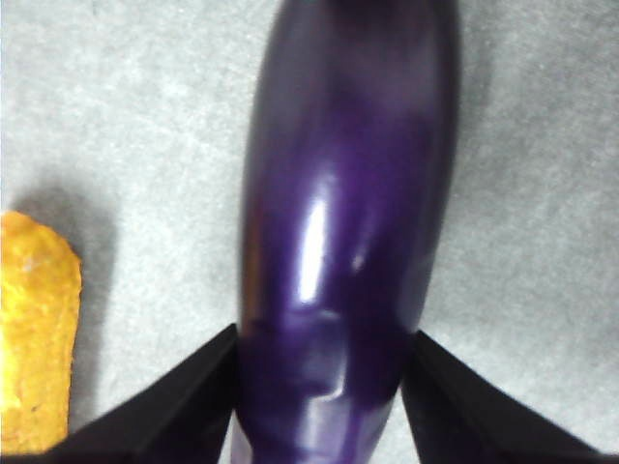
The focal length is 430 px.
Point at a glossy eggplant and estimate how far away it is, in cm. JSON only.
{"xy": [348, 222], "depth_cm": 7.6}
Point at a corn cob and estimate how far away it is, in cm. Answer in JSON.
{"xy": [34, 330], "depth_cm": 12.3}
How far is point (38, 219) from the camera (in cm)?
14.4
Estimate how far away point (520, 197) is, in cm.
12.0
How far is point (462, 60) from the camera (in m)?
0.115
